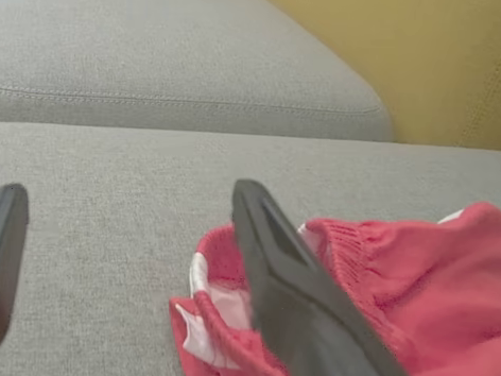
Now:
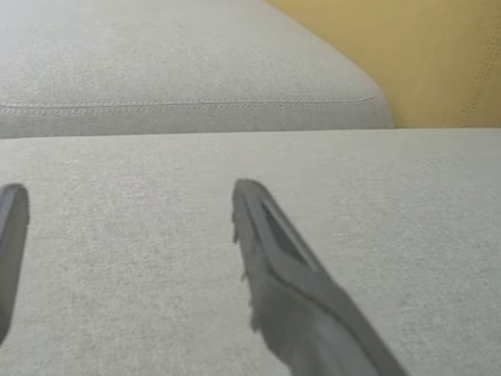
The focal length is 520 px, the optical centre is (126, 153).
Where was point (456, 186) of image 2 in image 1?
[461, 207]
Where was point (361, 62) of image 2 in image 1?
[364, 73]
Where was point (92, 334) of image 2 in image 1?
[80, 336]
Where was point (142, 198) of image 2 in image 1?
[139, 195]
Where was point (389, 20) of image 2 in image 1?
[396, 33]
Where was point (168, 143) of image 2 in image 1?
[167, 140]
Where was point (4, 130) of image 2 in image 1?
out of view
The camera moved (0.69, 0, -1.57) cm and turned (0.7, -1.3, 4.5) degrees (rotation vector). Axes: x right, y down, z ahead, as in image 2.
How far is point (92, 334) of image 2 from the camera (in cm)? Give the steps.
Match in image 1: (80, 336)
Lens distortion: small
Corrected for the turn = (80, 336) rotated by (-0.7, 1.3, -4.5) degrees = (106, 345)
Shift in x = 106 - 92 = 14 px
Pixels from centre = 106 - 126 = -20 px
Depth = (focal length × move right - pixels from centre × move ahead) / shift = (520 × 0.69 - (-20) × (-1.57)) / 14 = (358.8 - 31.4) / 14 = 327.4 / 14 = 23.4 cm
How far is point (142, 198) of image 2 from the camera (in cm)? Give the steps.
Match in image 1: (139, 195)
Lens distortion: small
Corrected for the turn = (139, 195) rotated by (-0.7, 1.3, -4.5) degrees = (154, 200)
Shift in x = 154 - 142 = 12 px
Pixels from centre = 154 - 126 = 28 px
Depth = (focal length × move right - pixels from centre × move ahead) / shift = (520 × 0.69 - 28 × (-1.57)) / 12 = (358.8 - (-43.96)) / 12 = 402.76 / 12 = 33.6 cm
